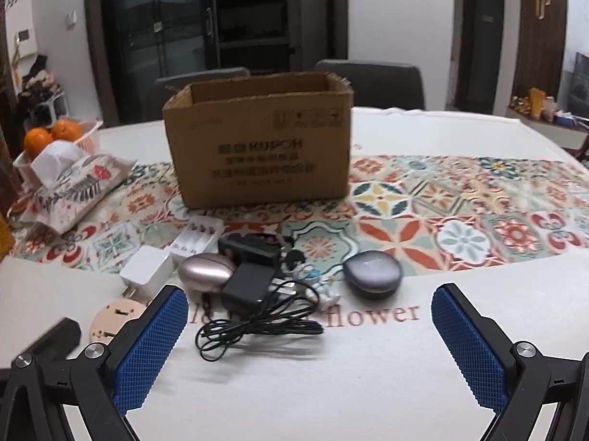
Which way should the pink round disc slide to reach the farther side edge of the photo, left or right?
Right
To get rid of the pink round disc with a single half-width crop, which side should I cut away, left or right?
Left
